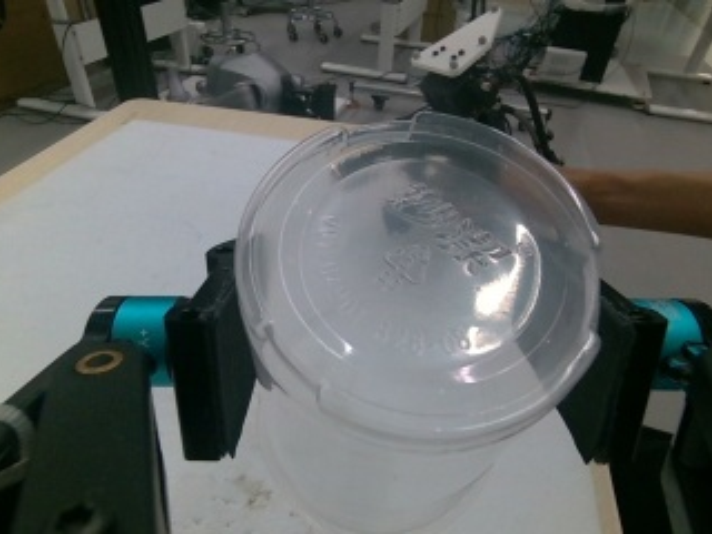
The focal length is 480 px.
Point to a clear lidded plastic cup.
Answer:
[417,277]

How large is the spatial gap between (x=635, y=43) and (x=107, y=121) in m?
3.99

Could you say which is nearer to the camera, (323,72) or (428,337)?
(428,337)

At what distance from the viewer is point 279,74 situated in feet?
6.58

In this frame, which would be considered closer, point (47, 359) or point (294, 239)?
point (294, 239)

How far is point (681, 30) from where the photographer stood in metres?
3.39

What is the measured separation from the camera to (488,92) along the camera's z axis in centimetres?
35.1

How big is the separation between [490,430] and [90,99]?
2374 mm

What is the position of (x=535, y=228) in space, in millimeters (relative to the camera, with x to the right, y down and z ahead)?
(35, -8, 95)

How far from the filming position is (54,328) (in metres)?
0.33

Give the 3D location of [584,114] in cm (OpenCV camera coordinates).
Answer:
(120.4, -80.5, 255.2)

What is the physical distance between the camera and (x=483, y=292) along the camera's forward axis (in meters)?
0.09

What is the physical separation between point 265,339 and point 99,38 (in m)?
2.32

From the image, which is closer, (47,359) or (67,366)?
(67,366)

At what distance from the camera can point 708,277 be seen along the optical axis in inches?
57.67

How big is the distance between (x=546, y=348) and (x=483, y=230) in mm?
25

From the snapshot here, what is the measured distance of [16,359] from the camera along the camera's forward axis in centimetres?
30.6

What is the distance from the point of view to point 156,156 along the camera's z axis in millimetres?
532
